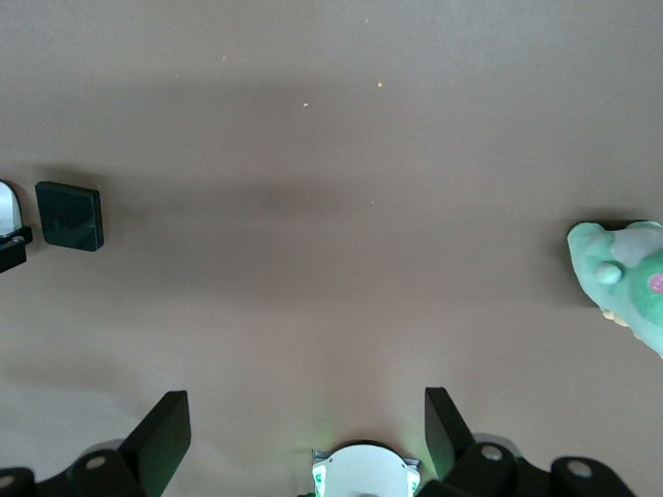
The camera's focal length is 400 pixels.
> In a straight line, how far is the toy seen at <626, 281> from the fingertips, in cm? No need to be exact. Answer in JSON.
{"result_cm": 39}
